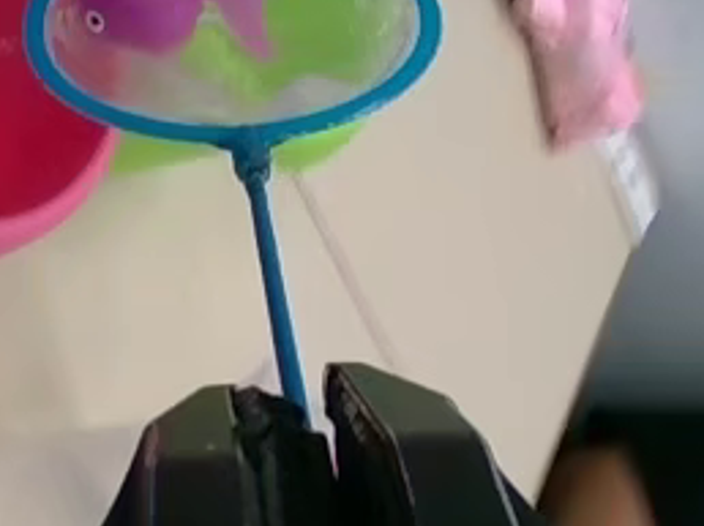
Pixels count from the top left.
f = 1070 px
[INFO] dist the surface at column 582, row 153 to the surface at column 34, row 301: 53.3 centimetres.
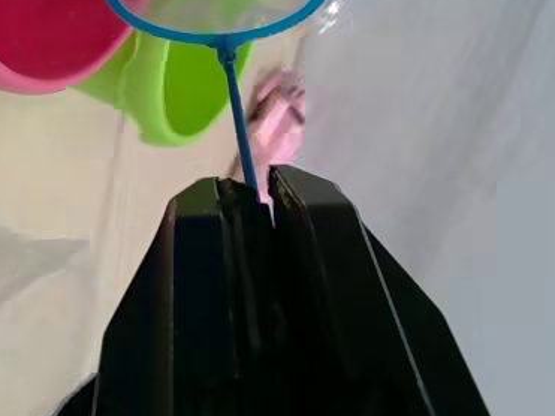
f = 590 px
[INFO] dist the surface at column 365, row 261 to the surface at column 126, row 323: 2.8 centimetres.
